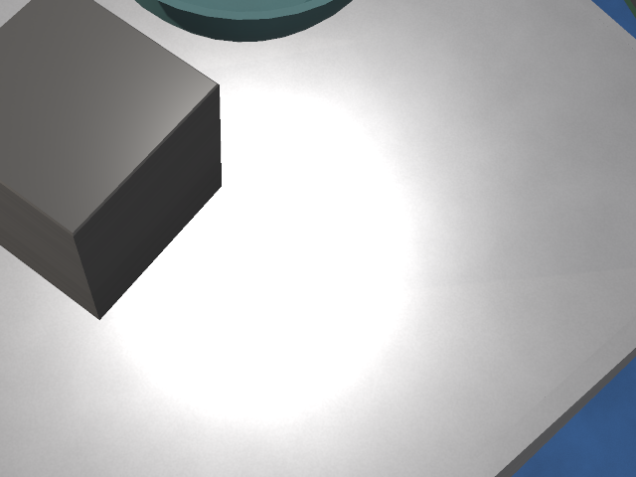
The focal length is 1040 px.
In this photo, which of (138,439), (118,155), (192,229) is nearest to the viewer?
(118,155)

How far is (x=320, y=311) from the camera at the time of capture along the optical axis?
0.323 m

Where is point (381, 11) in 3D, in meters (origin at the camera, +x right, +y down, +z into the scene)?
(0.023, -0.082, 0.376)

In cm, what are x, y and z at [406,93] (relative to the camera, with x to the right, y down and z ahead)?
(3.1, -5.0, 36.1)

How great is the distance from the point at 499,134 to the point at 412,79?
0.036 m

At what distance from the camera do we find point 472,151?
353 millimetres

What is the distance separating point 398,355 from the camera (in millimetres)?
319

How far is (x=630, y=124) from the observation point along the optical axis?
0.362 m

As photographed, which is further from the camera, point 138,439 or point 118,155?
point 138,439

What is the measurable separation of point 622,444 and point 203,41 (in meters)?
0.528

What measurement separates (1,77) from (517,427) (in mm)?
179

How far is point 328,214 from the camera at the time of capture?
33.8 centimetres

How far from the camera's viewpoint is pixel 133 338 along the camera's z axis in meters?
0.315

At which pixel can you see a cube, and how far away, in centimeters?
(75, 145), 27.5 centimeters

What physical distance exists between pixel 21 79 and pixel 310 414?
0.414 ft

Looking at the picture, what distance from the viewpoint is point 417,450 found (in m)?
0.306

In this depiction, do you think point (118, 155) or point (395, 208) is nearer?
point (118, 155)

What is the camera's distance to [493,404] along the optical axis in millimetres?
314
